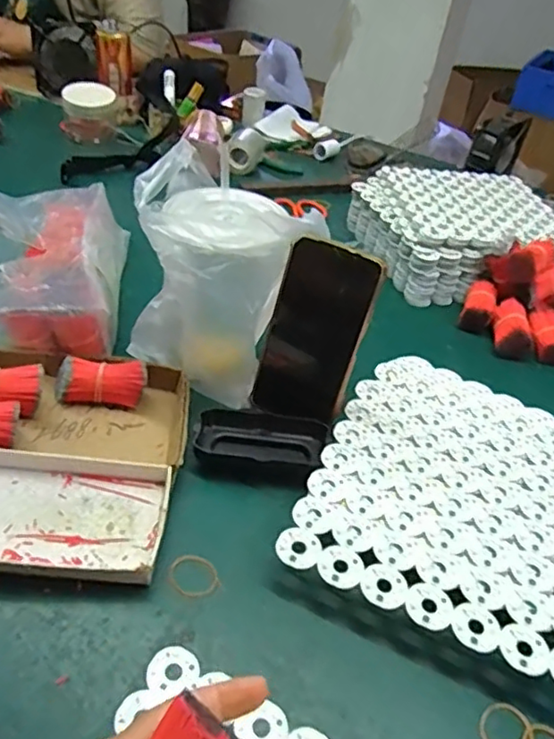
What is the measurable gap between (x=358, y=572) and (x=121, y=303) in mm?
387

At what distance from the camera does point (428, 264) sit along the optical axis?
715 mm

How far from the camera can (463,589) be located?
0.413 metres

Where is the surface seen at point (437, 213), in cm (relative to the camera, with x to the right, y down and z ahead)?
(19.9, -19.5, 76.0)

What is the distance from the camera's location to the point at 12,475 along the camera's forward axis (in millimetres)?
465

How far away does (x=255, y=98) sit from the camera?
104.5cm

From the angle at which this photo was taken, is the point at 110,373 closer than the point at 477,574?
No

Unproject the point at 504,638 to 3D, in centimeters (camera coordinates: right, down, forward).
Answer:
(14.4, 17.0, 39.0)

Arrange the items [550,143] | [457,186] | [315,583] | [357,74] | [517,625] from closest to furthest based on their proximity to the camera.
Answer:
[517,625] < [315,583] < [457,186] < [357,74] < [550,143]

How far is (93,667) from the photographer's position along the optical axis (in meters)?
0.372

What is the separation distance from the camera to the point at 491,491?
0.481m

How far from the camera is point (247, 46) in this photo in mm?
2444

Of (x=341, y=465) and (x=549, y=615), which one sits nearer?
(x=549, y=615)

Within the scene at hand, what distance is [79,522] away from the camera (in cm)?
44.3

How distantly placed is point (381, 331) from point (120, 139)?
57.8 centimetres

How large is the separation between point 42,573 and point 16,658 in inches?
2.03

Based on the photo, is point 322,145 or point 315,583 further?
point 322,145

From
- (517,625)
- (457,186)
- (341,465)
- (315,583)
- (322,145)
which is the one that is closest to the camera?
(517,625)

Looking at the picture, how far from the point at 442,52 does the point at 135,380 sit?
182.6cm

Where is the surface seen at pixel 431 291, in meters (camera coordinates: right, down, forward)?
(0.183, -0.093, 0.728)

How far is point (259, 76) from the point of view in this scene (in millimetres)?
2314

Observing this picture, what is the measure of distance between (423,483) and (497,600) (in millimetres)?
100

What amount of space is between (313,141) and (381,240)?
1.130ft
